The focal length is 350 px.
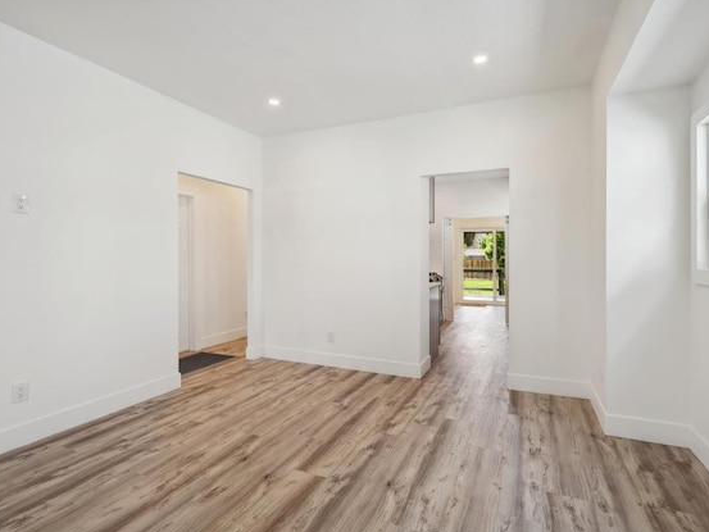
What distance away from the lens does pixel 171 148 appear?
3625 mm

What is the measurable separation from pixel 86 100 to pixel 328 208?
2.35 meters

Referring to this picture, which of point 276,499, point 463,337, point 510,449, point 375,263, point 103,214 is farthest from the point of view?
point 463,337

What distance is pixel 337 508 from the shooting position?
5.93ft

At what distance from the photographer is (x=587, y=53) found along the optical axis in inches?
102

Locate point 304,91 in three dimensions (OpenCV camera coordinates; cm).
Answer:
(-46, -166, 341)

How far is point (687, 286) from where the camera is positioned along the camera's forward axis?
2.21 m

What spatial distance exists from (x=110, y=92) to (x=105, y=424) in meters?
2.72

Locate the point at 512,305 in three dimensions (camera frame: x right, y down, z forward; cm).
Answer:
(154, 38, 333)

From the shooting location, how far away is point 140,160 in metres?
3.35

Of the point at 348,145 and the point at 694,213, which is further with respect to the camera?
the point at 348,145

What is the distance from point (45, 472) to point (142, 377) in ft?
3.69

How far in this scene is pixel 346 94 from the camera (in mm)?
3426

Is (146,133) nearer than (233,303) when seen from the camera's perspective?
Yes

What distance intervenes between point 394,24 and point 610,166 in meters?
1.81

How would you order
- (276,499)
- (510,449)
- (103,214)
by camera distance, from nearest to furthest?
1. (276,499)
2. (510,449)
3. (103,214)

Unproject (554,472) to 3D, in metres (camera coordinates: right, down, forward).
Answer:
(1.19, 1.23, 2.03)

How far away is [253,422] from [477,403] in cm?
190

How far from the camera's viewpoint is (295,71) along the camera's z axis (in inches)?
120

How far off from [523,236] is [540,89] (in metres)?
1.36

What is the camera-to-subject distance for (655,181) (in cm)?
230

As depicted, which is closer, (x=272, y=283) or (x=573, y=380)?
(x=573, y=380)

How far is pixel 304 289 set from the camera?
177 inches
